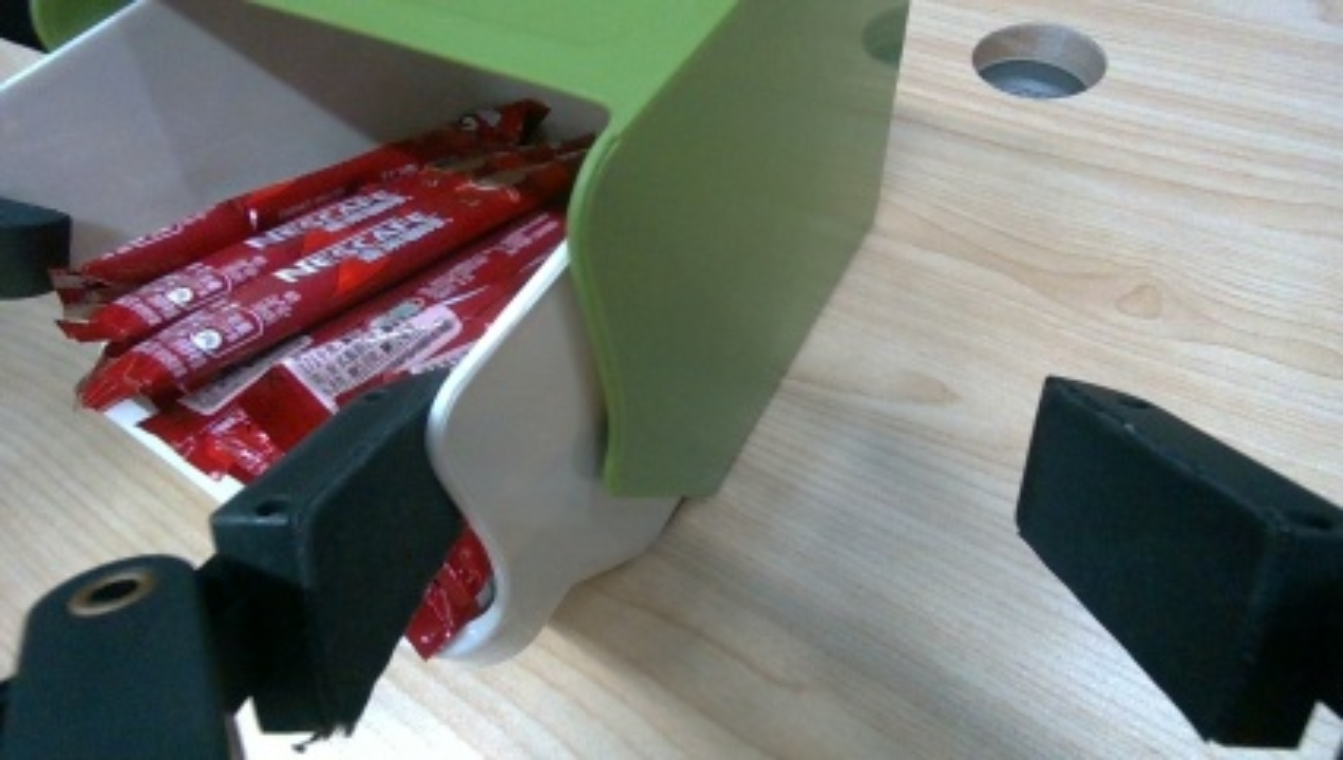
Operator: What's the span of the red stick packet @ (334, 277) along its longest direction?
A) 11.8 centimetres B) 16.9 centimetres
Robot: A)
